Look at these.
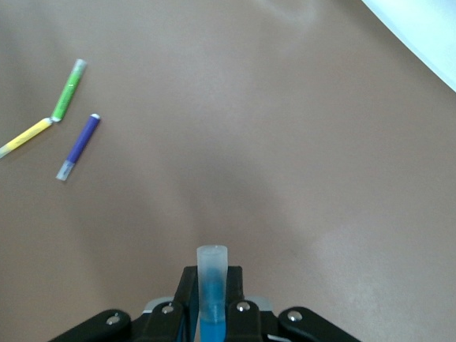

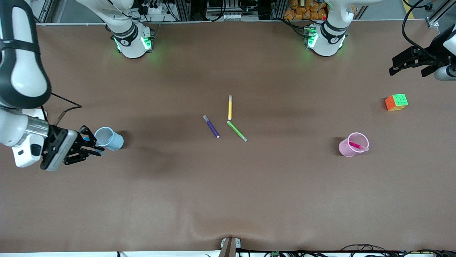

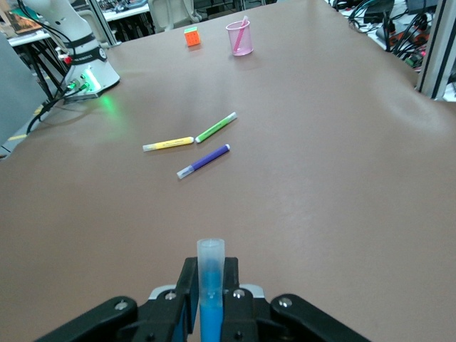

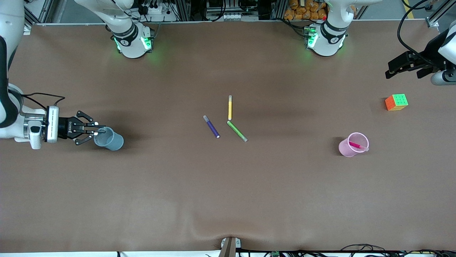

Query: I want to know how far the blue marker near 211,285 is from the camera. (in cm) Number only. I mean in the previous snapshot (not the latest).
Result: 14
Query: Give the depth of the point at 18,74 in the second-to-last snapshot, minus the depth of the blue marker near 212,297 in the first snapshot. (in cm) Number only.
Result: 89
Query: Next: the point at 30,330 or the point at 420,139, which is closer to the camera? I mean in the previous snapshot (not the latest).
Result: point at 30,330
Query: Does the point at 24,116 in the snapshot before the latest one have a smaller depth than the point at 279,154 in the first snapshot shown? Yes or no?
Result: no
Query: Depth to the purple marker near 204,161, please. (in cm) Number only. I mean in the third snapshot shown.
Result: 60
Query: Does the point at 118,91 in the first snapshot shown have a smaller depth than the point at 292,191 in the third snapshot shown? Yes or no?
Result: no
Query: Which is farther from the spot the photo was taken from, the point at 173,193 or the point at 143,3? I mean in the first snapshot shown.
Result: point at 143,3
